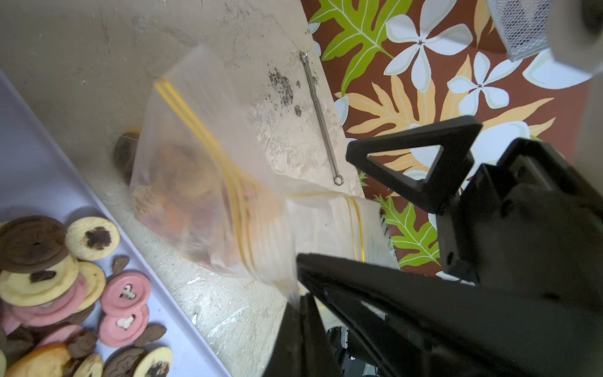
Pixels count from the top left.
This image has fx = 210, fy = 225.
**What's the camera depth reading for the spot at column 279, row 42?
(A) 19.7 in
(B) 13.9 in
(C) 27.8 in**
B

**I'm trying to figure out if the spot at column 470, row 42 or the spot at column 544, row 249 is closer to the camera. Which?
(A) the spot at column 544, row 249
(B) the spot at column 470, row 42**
A

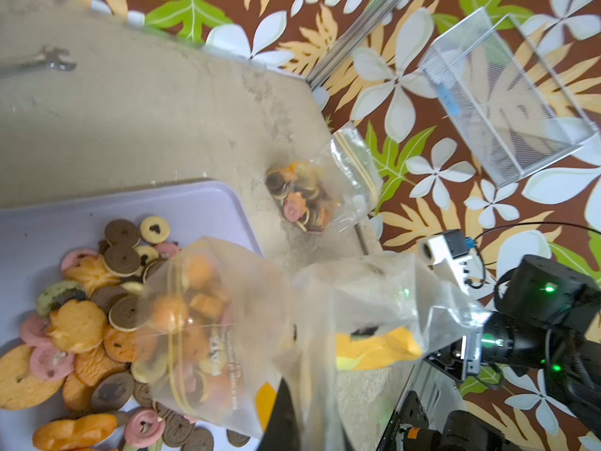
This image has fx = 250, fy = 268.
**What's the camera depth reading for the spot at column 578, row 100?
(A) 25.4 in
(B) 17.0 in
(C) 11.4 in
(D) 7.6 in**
B

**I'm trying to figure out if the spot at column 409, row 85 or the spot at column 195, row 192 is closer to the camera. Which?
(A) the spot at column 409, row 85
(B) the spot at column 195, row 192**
B

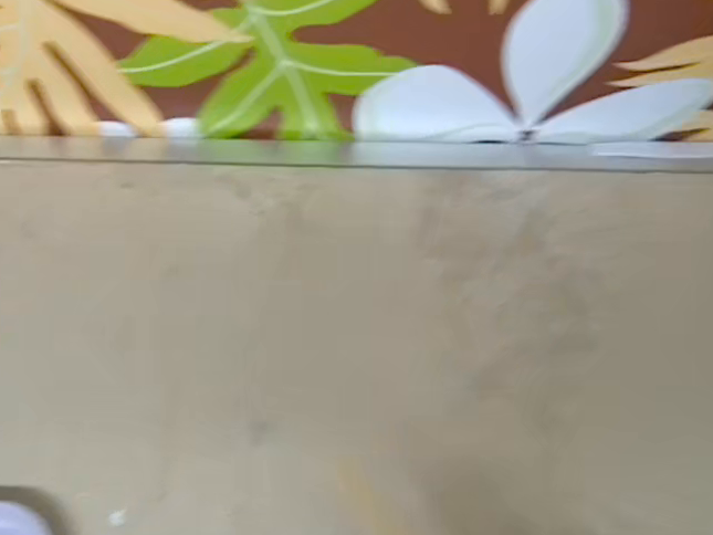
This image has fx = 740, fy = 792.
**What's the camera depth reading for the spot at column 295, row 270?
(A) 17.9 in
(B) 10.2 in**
A

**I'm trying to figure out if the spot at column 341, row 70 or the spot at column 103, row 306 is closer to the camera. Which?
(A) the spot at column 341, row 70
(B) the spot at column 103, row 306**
B

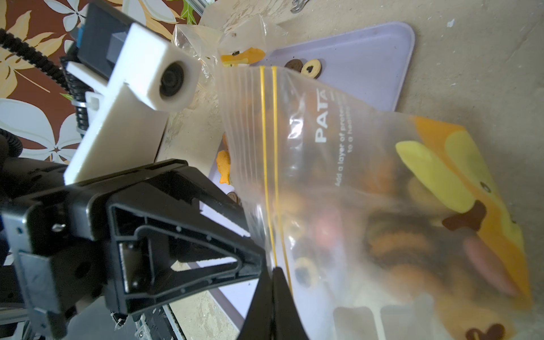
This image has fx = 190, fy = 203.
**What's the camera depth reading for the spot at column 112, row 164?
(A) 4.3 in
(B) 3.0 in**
A

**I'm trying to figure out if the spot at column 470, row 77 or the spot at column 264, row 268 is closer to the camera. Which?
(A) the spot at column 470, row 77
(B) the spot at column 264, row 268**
B

